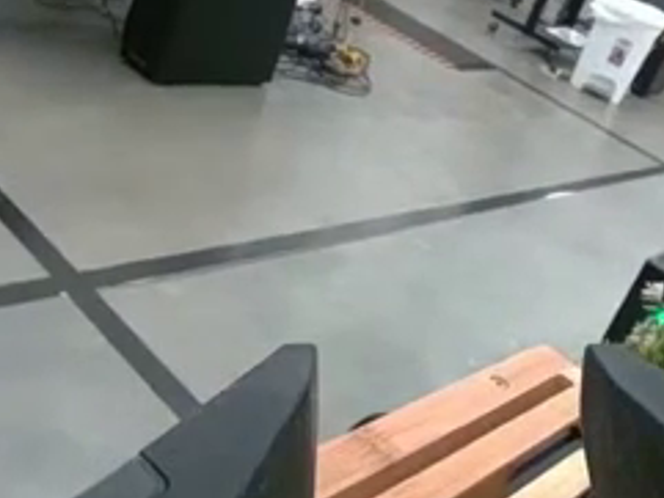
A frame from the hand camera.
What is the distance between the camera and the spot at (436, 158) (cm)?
About 357.9 cm.

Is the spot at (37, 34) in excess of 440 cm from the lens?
No.

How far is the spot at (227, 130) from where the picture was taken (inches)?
About 124.6 in.

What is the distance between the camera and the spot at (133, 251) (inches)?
About 91.9 in.

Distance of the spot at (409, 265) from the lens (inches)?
About 107.2 in.

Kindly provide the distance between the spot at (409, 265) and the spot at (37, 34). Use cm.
About 171.6 cm.

